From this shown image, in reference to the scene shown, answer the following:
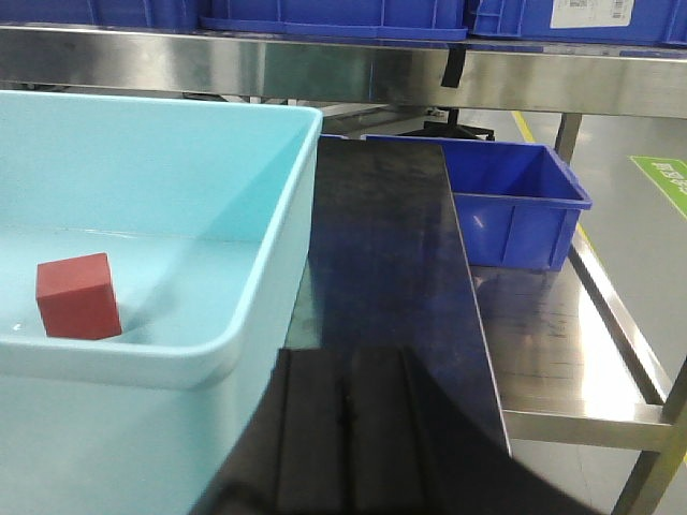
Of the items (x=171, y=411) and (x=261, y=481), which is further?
(x=171, y=411)

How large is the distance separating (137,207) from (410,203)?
229 mm

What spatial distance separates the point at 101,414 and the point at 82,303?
0.451 feet

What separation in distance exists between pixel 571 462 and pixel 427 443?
128.7 cm

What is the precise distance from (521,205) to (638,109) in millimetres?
565

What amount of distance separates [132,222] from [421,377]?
0.344 metres

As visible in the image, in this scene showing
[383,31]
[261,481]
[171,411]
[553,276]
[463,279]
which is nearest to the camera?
[261,481]

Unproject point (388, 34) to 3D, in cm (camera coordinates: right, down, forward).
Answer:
(5.8, -27.1, 70.9)

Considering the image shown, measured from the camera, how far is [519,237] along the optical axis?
1172mm

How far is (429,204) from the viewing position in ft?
1.566

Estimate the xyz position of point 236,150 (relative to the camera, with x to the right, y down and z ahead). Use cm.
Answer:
(-7.4, -6.0, 36.4)

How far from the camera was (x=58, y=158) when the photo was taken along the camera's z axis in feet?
1.227

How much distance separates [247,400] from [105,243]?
0.246m

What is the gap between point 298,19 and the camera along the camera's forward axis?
28.27 inches

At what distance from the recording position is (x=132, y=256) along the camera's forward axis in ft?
1.220

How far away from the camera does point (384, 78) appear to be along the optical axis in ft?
1.846

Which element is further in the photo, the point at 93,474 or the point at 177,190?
the point at 177,190

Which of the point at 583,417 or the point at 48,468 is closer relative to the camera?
the point at 48,468

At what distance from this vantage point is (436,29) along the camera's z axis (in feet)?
2.336

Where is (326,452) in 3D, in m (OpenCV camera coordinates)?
(-0.003, 0.032, 0.080)

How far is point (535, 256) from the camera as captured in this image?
1197mm

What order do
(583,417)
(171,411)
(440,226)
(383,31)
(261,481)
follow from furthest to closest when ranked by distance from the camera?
(583,417) > (383,31) > (440,226) > (171,411) > (261,481)

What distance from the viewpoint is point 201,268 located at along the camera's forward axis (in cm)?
36.2
